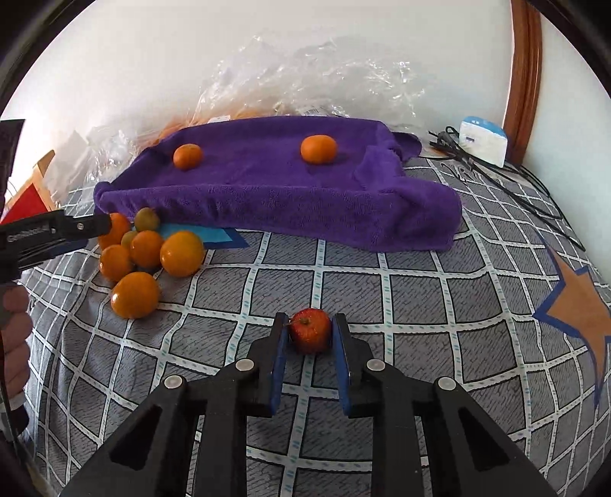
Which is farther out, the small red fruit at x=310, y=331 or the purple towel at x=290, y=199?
the purple towel
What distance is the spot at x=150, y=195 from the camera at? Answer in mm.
180 mm
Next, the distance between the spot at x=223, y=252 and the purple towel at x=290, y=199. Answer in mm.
66 mm
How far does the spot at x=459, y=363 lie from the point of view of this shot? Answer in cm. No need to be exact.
10 cm
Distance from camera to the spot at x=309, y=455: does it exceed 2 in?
yes
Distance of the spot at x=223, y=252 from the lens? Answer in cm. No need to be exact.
17 cm
